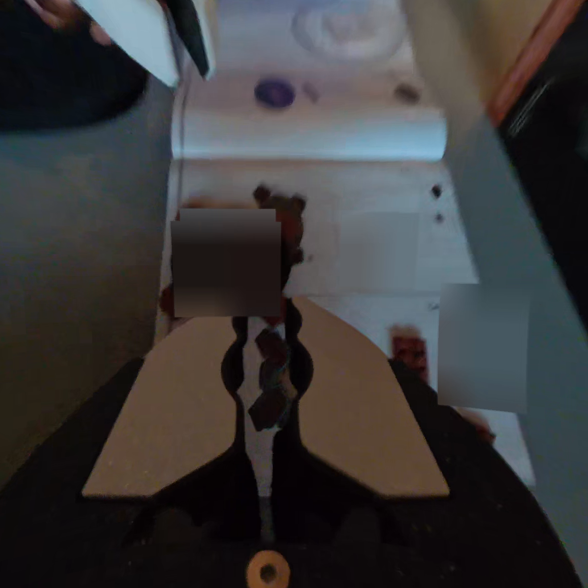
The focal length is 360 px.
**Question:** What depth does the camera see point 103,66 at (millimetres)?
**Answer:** 244

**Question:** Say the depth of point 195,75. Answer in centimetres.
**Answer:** 26.5

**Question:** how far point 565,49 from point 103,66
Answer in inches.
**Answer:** 10.8

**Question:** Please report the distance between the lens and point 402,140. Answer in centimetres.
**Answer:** 24.9

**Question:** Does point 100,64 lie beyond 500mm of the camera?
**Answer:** no

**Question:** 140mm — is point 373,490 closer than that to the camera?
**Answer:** yes

